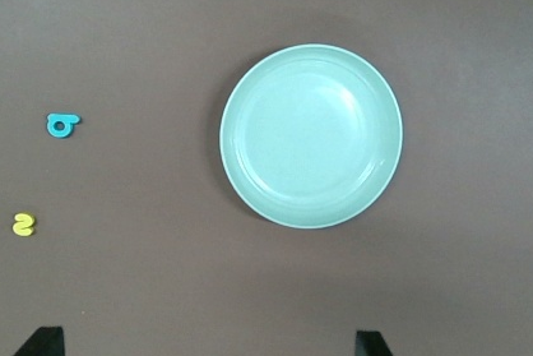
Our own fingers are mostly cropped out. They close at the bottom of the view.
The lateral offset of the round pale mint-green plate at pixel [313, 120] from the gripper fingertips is 3 inches to the right.
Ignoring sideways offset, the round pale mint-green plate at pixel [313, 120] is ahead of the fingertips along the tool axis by 15 inches.
